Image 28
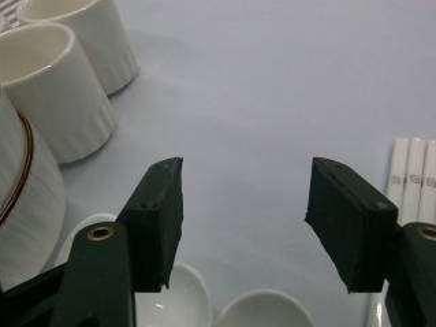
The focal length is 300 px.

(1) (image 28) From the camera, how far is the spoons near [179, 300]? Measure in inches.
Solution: 5.0 inches
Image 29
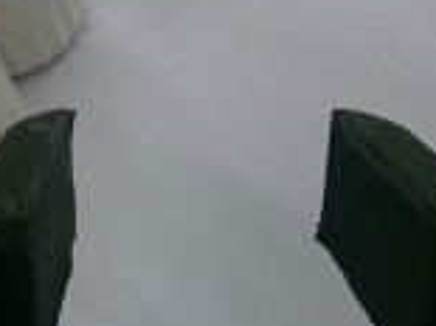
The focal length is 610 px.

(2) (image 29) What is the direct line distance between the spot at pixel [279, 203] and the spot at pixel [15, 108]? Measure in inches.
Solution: 3.7 inches
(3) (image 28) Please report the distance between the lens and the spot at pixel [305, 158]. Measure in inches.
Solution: 7.1 inches
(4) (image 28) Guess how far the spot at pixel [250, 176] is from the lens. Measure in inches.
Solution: 7.1 inches
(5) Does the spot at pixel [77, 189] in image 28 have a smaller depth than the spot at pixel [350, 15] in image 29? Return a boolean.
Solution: True
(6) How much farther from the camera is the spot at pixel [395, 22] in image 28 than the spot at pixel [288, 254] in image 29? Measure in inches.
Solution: 2.3 inches
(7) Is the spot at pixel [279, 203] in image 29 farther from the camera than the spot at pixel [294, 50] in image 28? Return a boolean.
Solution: False
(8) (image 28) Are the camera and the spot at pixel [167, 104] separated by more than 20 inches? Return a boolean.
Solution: False
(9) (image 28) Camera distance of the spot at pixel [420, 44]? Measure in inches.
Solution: 9.1 inches
